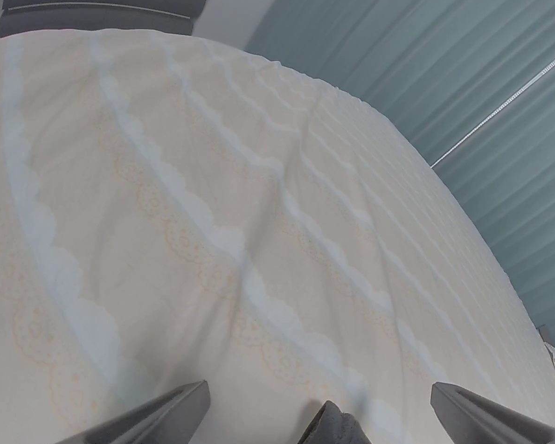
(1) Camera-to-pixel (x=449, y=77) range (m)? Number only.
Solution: 1.040
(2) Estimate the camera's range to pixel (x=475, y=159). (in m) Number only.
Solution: 1.060
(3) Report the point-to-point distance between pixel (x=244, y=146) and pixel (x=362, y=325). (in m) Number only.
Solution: 0.173
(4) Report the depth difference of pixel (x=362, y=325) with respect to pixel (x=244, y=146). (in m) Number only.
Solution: -0.070
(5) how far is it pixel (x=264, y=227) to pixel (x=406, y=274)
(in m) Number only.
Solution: 0.161
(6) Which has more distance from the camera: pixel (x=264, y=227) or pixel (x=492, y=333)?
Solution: pixel (x=492, y=333)
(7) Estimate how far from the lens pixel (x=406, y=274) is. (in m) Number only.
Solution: 0.219
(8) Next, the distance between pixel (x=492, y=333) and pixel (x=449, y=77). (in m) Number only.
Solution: 1.372
